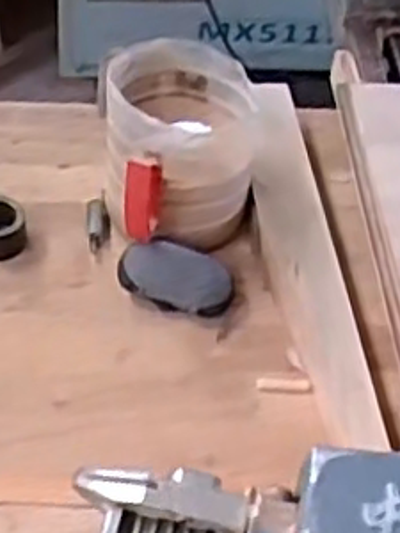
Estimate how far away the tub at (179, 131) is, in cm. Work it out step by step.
Edge pixels: (180, 38), (180, 241)
True span: about 16.6 cm
Span in the image = 241 - 38 = 203 px
Focal length: about 990 px
Depth = focal length * true span / span in the image = 990 * 16.6 / 203 = 81.0 cm
